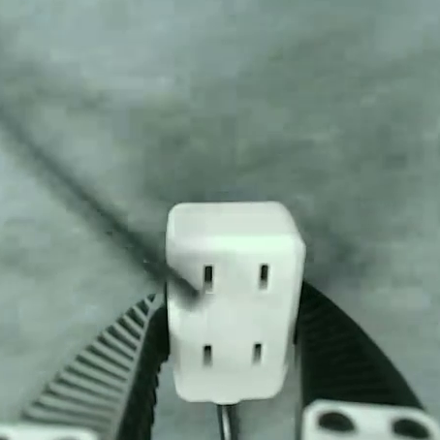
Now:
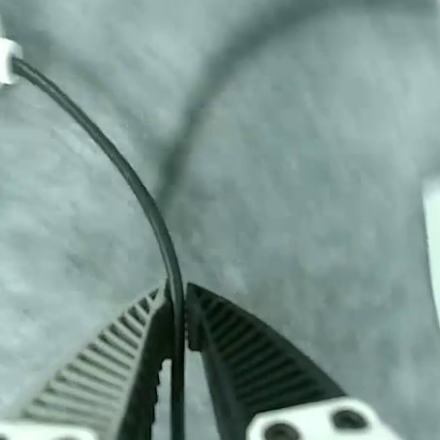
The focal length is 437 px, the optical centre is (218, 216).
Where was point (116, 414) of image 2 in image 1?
on the gripper
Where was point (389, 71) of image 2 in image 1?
out of view
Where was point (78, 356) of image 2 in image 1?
on the gripper
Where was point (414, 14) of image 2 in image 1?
out of view
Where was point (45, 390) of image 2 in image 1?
on the gripper
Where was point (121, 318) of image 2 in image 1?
on the gripper
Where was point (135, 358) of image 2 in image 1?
on the gripper
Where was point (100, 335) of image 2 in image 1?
on the gripper
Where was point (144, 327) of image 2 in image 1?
on the gripper
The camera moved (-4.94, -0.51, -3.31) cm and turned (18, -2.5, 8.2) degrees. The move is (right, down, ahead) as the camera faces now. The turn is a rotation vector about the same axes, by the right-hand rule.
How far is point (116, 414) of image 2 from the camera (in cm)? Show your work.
Match in image 1: it moves with the camera, so can't triangulate
Depth ≈ 7.3 cm
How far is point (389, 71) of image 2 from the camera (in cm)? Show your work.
Match in image 1: out of view, so can't triangulate
Depth ≈ 14.5 cm
